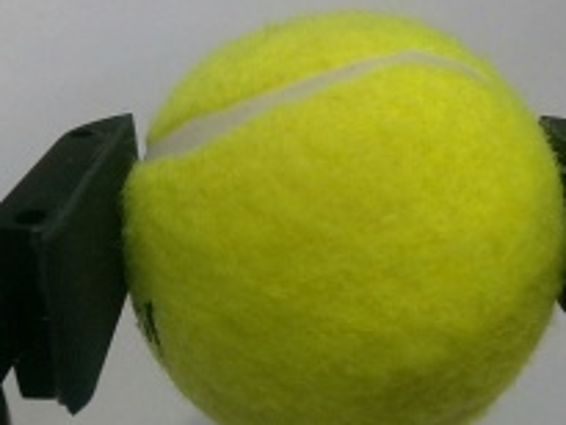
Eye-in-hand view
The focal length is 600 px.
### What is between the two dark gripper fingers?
A yellow tennis ball is between the two dark fingers.

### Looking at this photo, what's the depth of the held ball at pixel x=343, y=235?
It's about 3.0in away.

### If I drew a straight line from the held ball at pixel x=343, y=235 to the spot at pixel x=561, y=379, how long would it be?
Best guess: 6.6in.

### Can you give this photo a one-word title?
Gripped

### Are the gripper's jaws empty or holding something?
Holding something

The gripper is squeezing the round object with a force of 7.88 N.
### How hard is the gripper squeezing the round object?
It is squeezing with a force of 7.88 N.

